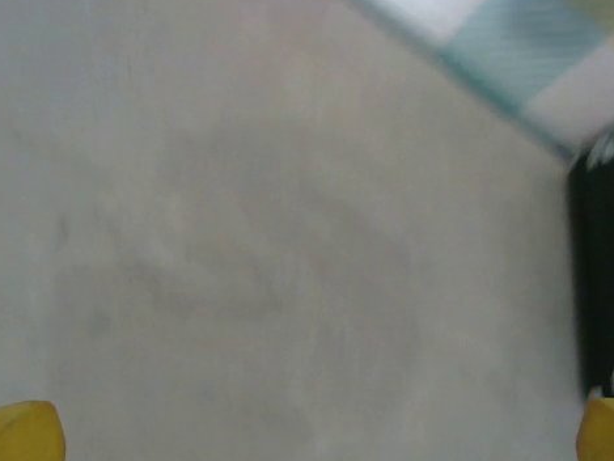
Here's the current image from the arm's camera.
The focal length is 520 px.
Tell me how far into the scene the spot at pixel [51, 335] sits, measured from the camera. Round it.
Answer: Roughly 0.19 metres.
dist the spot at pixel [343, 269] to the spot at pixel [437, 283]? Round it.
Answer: Roughly 0.06 metres.
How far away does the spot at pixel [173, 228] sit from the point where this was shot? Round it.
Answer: Roughly 0.23 metres.
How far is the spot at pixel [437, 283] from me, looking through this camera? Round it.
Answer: Roughly 0.29 metres.
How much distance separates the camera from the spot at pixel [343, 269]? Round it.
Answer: Roughly 0.27 metres.
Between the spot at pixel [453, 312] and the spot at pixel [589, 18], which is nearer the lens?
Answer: The spot at pixel [453, 312].
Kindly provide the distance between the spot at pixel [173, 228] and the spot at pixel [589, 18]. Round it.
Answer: Roughly 0.32 metres.
